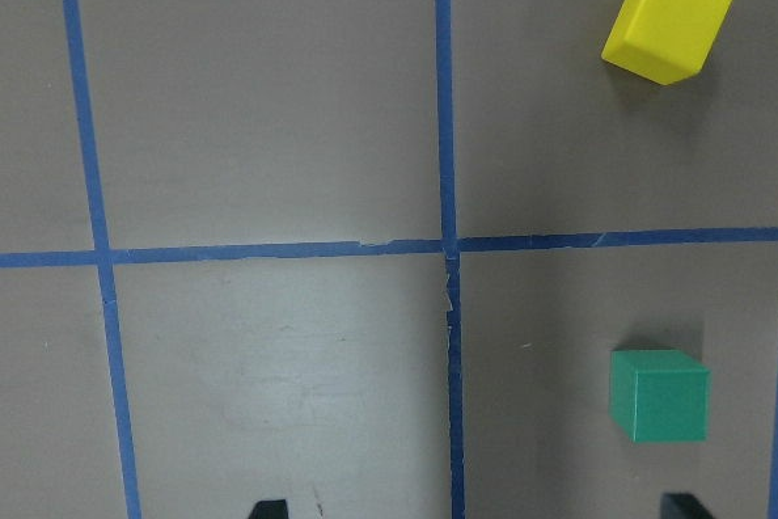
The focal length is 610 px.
<question>Would moving the gripper 16 cm in its pointing direction leave it still before the green block? Yes or no?</question>
<answer>yes</answer>
<question>does the gripper need to shift right to line up with the green block
Yes or no?</question>
<answer>yes</answer>
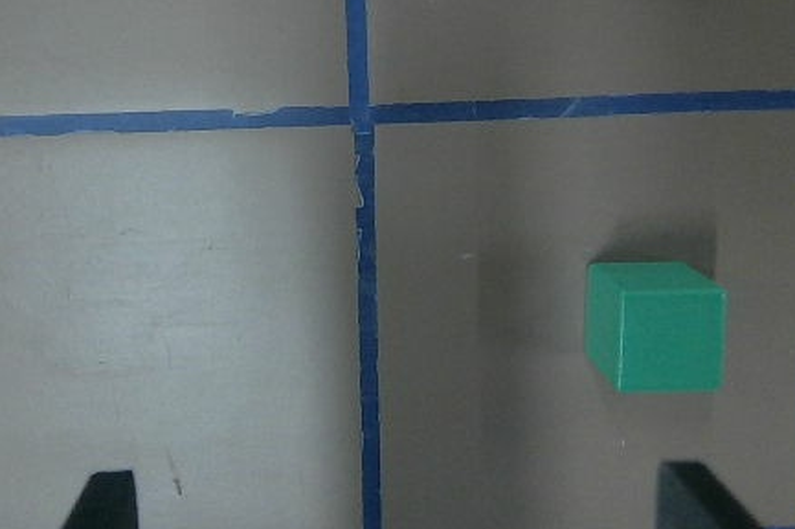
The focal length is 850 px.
<question>Would moving the gripper 10 cm in its pointing direction leave it still before the green block? Yes or no?</question>
<answer>yes</answer>
<question>does the gripper need to shift right to line up with the green block
Yes or no?</question>
<answer>yes</answer>
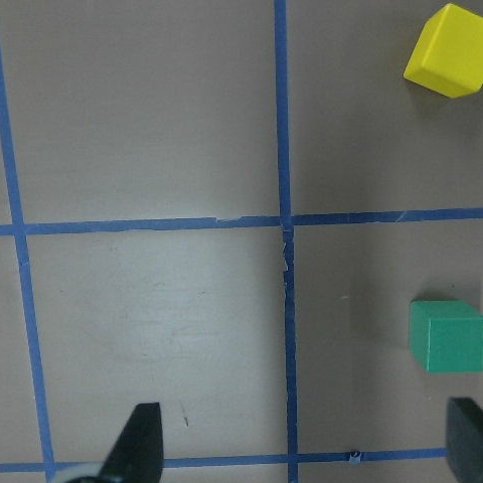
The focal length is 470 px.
<question>Would moving the gripper 10 cm in its pointing direction leave it still before the green block? Yes or no?</question>
<answer>yes</answer>
<question>does the gripper need to shift right to line up with the green block
Yes or no?</question>
<answer>yes</answer>
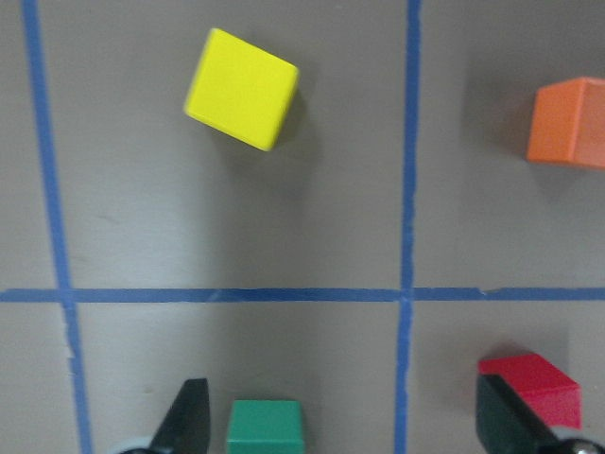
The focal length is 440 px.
<question>Would moving the gripper 30 cm in its pointing direction leave it still before the red block at 546,390? Yes or no?</question>
<answer>no</answer>
<question>does the gripper need to shift right to line up with the green block at 263,426
Yes or no?</question>
<answer>no</answer>
